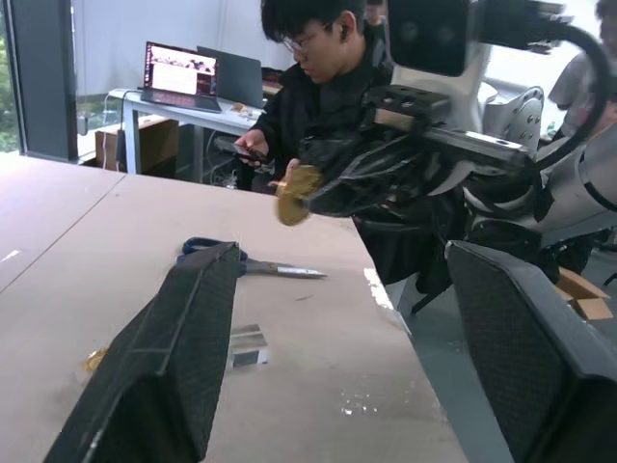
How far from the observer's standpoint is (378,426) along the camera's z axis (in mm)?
277

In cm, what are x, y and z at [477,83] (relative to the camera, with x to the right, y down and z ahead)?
(9.0, -7.9, 20.0)

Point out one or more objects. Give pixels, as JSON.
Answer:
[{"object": "clear block", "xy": [247, 345]}]

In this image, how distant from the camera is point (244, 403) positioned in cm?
27.3

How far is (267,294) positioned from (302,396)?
12.8 centimetres

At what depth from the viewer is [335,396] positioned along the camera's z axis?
294mm

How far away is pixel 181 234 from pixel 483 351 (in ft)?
1.433

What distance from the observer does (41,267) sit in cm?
36.4

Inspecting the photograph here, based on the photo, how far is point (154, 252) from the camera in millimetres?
425

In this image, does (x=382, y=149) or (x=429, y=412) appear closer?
(x=382, y=149)

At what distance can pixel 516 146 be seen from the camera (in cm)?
19.1

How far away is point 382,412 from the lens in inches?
11.42

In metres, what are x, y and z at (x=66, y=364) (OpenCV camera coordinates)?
(-0.175, 0.096, 0.271)

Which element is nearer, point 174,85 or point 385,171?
point 385,171

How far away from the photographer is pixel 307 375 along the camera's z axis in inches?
12.10

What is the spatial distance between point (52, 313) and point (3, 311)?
0.036m

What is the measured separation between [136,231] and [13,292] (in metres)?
0.150

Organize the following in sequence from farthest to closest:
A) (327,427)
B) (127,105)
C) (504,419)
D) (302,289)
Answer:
1. (127,105)
2. (302,289)
3. (327,427)
4. (504,419)
